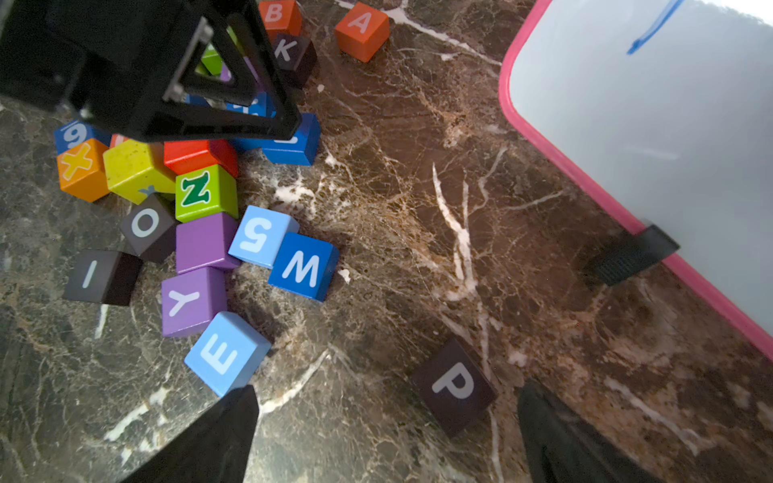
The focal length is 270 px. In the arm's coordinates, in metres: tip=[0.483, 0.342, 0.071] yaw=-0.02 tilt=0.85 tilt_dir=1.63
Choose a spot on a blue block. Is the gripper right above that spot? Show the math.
Blue block: at (226, 354)
Spot straight below the gripper: (392, 390)
Gap right in the image ≈ -0.084 m
Gap up in the image ≈ 0.015 m
Image right, in the arm's axes = (cos(yaw), sin(yaw)) = (cos(-0.02), sin(-0.02)) = (1.000, -0.020)
Image up, in the arm's axes = (-sin(yaw), cos(yaw)) = (0.020, 1.000)
Move = gap right × image right + gap up × image up = -0.084 × (1.000, -0.020) + 0.015 × (0.020, 1.000) = (-0.084, 0.017) m
New position = tip + move = (0.483, 0.342) + (-0.084, 0.017) = (0.399, 0.359) m
Length of the move = √((-0.084)² + 0.017²) = 0.086 m
Lined up (within 0.02 m)? 0.086 ≥ 0.02, so no
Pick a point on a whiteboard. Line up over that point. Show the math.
Whiteboard: at (653, 123)
Spot straight below the gripper: (392, 390)
Gap right in the image ≈ 0.112 m
Gap up in the image ≈ 0.099 m
Image right, in the arm's axes = (cos(yaw), sin(yaw)) = (cos(-0.02), sin(-0.02)) = (1.000, -0.020)
Image up, in the arm's axes = (-sin(yaw), cos(yaw)) = (0.020, 1.000)
Move = gap right × image right + gap up × image up = 0.112 × (1.000, -0.020) + 0.099 × (0.020, 1.000) = (0.114, 0.097) m
New position = tip + move = (0.483, 0.342) + (0.114, 0.097) = (0.597, 0.439) m
Length of the move = √(0.114² + 0.097²) = 0.150 m
Lined up to begin with (within 0.02 m)? 0.150 ≥ 0.02, so no
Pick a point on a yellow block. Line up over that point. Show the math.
Yellow block: at (138, 173)
Spot straight below the gripper: (392, 390)
Gap right in the image ≈ -0.151 m
Gap up in the image ≈ 0.110 m
Image right, in the arm's axes = (cos(yaw), sin(yaw)) = (cos(-0.02), sin(-0.02)) = (1.000, -0.020)
Image up, in the arm's axes = (-sin(yaw), cos(yaw)) = (0.020, 1.000)
Move = gap right × image right + gap up × image up = -0.151 × (1.000, -0.020) + 0.110 × (0.020, 1.000) = (-0.149, 0.113) m
New position = tip + move = (0.483, 0.342) + (-0.149, 0.113) = (0.334, 0.455) m
Length of the move = √((-0.149)² + 0.113²) = 0.187 m
Lined up to begin with (within 0.02 m)? 0.187 ≥ 0.02, so no
